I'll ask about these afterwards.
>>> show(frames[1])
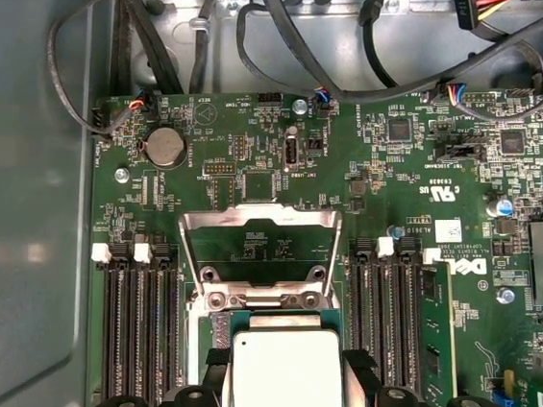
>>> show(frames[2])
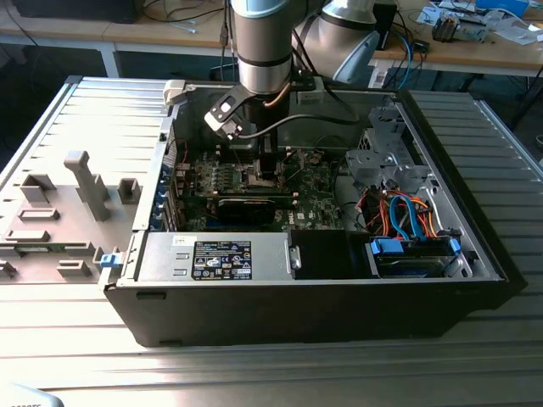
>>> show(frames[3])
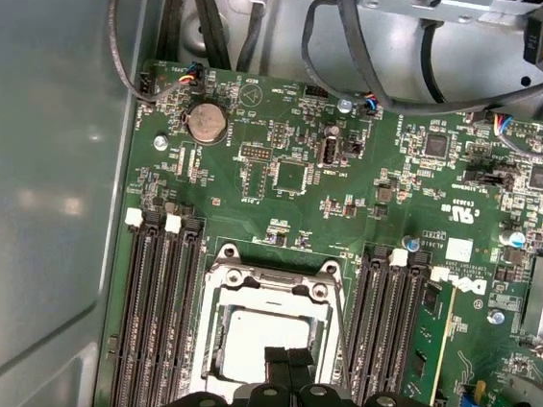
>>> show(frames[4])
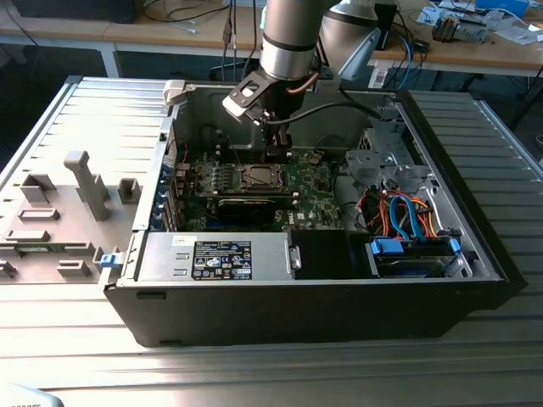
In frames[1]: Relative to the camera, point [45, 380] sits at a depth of 6 inches.
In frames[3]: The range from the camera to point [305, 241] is 8 inches.
